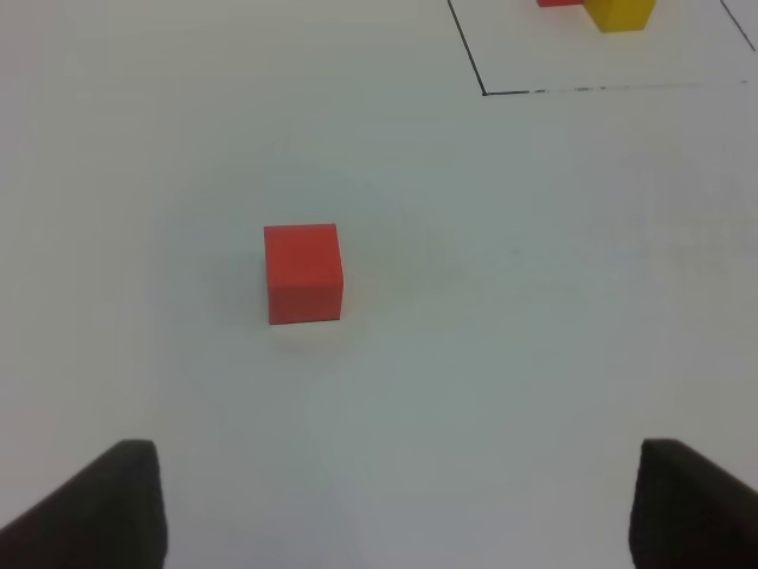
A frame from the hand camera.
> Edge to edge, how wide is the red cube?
3.7 centimetres.
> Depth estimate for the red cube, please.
35.4 centimetres.
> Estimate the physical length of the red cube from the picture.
5.3 centimetres.
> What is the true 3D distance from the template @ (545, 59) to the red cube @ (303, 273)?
28.9 centimetres.
